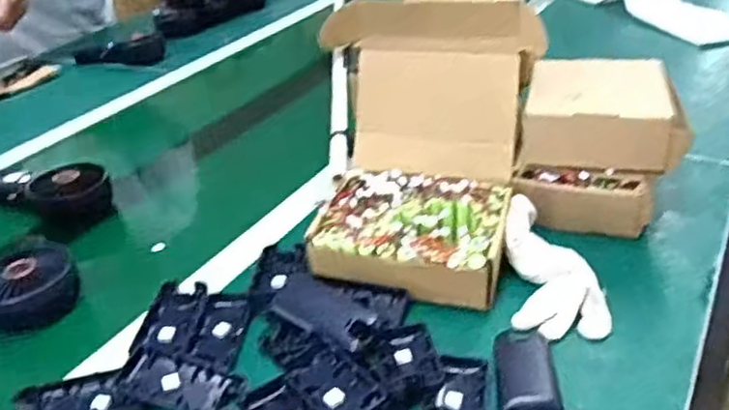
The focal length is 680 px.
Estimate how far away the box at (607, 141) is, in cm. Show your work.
Endpoints: (519, 143), (692, 143)
True size ≈ 17.0 cm
Size in pixels = 692 - 519 = 173 px
Depth = focal length · true size / size in pixels = 680 · 17.0 / 173 = 66.8 cm
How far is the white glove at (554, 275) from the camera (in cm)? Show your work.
Endpoints: (523, 194), (523, 330)
True size ≈ 11.5 cm
Size in pixels = 330 - 194 = 136 px
Depth = focal length · true size / size in pixels = 680 · 11.5 / 136 = 57.5 cm
